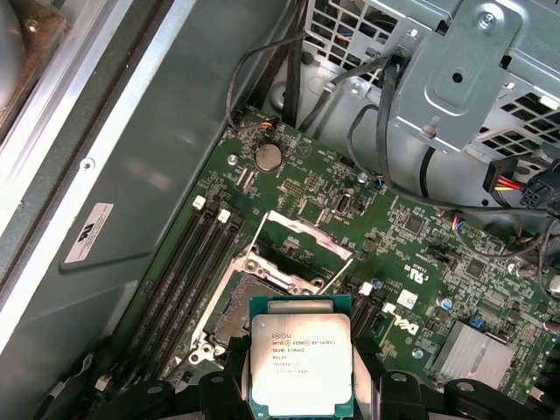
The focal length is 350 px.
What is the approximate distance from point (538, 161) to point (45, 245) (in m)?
0.280

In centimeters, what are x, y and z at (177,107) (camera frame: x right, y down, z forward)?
(-5.2, -5.4, 17.4)

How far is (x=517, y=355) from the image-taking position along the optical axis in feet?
0.866

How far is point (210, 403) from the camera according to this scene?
91mm

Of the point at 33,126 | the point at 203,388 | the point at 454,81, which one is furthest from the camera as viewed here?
the point at 33,126

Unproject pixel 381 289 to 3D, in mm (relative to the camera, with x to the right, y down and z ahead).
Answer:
(77, 57, 262)

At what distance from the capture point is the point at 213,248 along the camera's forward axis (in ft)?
0.859

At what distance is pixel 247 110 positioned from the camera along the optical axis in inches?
10.52

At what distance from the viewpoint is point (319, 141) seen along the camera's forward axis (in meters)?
0.281

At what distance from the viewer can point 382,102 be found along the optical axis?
195mm

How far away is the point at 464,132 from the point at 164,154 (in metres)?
0.163

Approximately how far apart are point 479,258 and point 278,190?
0.537ft

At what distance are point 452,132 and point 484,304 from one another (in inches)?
6.02

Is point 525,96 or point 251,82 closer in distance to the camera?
point 525,96

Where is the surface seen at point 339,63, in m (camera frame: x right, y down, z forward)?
(0.047, -0.118, 0.269)

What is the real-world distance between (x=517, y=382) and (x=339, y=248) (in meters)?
0.172

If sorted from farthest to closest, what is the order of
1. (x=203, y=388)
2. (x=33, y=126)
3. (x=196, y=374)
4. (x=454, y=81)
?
(x=33, y=126) > (x=196, y=374) > (x=454, y=81) > (x=203, y=388)

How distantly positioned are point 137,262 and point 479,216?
0.264 meters

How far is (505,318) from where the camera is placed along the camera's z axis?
0.265 meters

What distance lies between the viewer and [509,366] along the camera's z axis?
0.865ft

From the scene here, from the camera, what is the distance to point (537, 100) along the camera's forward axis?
0.644 feet

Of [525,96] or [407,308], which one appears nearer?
[525,96]
